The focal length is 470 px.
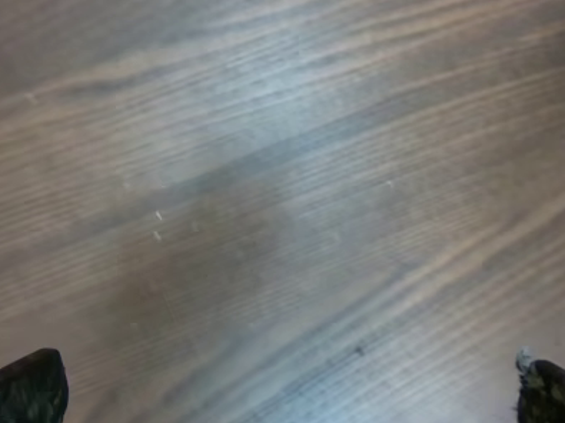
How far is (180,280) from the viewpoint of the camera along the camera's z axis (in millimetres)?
259

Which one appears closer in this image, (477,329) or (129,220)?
(129,220)

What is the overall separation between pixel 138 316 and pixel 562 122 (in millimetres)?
270

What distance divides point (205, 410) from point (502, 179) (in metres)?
0.218

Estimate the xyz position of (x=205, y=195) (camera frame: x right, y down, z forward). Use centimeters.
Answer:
(-4.2, -0.9, 25.6)

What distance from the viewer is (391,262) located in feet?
0.875

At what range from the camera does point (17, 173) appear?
0.248 meters

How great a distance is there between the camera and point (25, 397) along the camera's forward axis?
0.083 meters

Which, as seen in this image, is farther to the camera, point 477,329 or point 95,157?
point 477,329

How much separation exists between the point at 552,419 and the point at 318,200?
186mm

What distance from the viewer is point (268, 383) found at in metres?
0.267

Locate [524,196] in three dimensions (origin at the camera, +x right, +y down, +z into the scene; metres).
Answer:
(0.144, -0.009, 0.270)

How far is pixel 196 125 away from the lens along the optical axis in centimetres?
25.3

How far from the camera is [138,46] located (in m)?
0.247

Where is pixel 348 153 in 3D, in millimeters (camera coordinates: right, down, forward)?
(37, -32, 260)

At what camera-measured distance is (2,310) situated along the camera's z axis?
253mm

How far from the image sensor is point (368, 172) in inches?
10.30

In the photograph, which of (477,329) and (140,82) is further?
(477,329)

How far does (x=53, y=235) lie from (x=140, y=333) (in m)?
0.071

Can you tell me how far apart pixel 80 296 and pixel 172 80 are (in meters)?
0.126

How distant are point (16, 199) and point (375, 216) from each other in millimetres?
194
